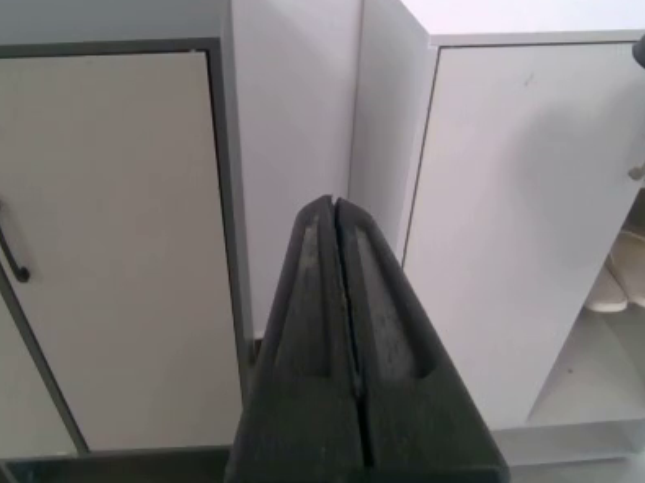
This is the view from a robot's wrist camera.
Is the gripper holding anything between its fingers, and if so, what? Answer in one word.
Nothing
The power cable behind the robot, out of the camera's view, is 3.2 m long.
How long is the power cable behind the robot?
The power cable behind the robot is 3.2 m long.
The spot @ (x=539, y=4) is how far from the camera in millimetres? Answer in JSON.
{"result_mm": 500}
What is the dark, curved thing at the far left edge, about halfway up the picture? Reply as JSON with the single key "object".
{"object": "door handle"}
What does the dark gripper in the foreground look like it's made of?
It looks like it's made of black plastic or rubber.
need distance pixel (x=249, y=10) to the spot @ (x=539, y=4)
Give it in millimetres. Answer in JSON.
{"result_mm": 333}
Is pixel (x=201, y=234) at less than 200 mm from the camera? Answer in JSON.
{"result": false}
